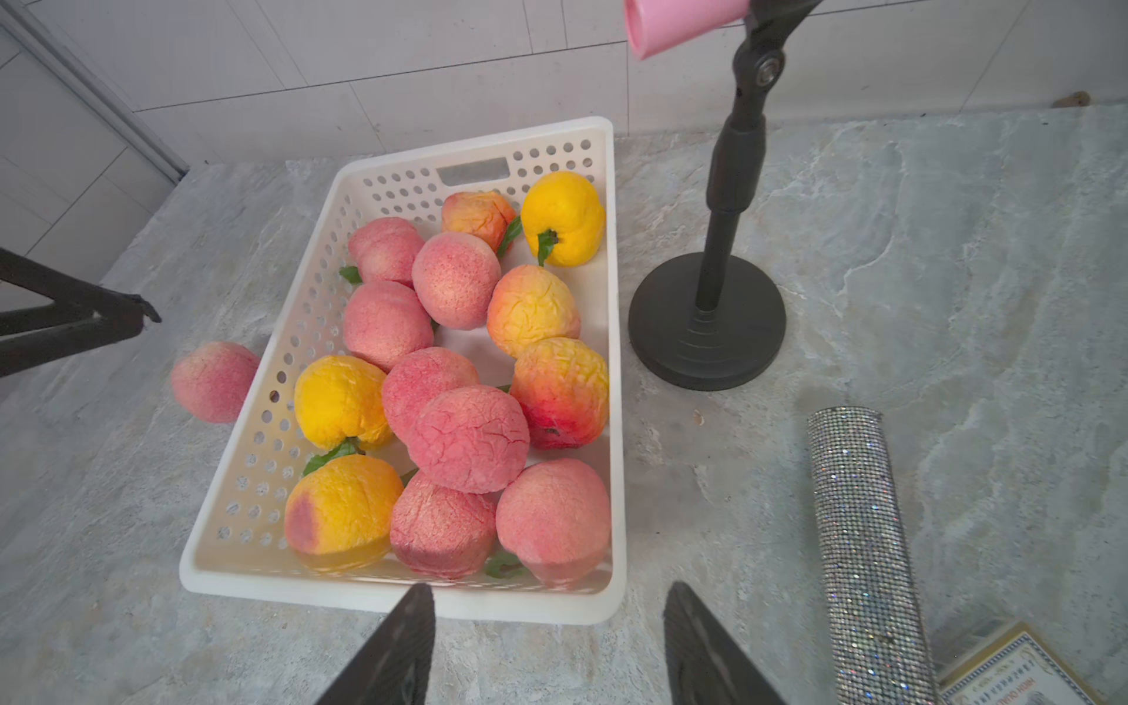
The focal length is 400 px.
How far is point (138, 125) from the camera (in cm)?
61.1
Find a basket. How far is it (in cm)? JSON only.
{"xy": [292, 342], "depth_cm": 30.9}
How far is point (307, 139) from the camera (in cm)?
56.2
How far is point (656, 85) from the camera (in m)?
0.412
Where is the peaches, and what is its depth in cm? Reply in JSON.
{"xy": [469, 436], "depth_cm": 20.6}
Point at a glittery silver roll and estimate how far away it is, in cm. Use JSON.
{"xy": [866, 549], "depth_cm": 20.1}
